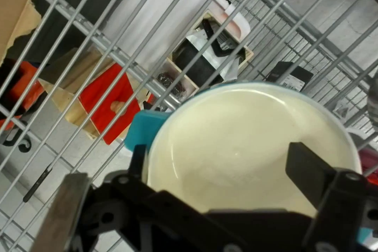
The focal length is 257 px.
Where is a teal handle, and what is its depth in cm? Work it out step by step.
Pixel: (143, 127)
Opposite edges: (130, 151), (155, 110)
Size in the image = sqrt((155 - 130)^2 + (151 - 110)^2) = 48 px
True size ≈ 3.1 cm
Depth = focal length * true size / size in the image = 257 * 3.1 / 48 = 16.6 cm
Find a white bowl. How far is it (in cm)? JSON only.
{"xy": [239, 143], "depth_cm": 18.0}
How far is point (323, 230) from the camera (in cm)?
7.7
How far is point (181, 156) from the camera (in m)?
0.179
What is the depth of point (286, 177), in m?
0.178
